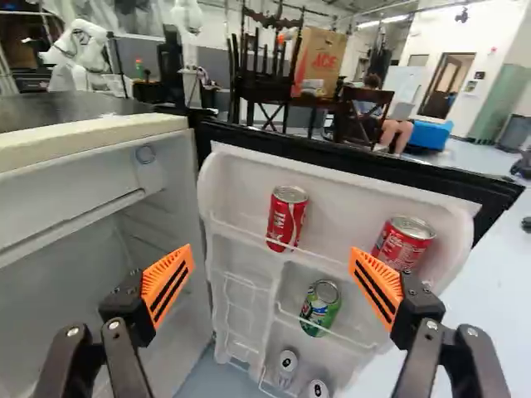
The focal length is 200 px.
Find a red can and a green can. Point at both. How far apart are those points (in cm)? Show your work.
Red can: at (286, 217), depth: about 29.5 cm
Green can: at (321, 308), depth: about 36.4 cm
Gap across the image: about 18.3 cm
Depth gap = 36.4 - 29.5 = 6.9 cm
Total distance = sqrt(gap across the image^2 + depth gap^2) = sqrt(18.3^2 + 6.9^2) = 19.6 cm
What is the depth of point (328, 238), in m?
0.345
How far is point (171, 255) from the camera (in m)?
0.160
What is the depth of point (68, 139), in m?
0.207
